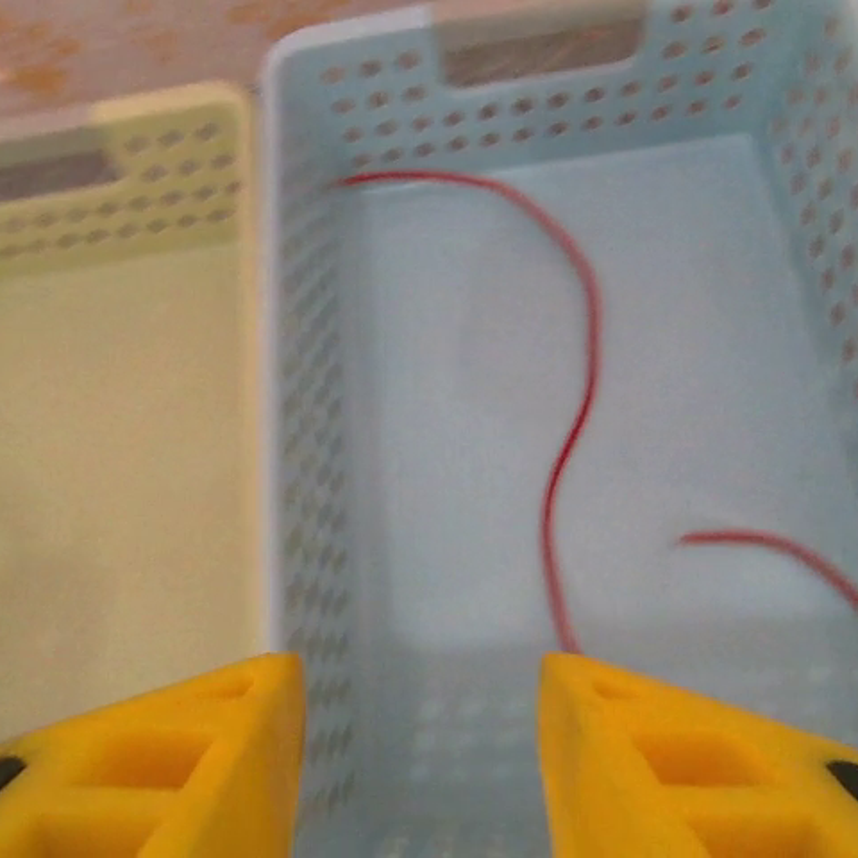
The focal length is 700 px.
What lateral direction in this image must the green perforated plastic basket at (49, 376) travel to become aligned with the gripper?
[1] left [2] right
2
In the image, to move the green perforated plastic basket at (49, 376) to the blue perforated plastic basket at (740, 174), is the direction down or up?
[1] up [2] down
1
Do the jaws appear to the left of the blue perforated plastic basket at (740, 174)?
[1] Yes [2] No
1
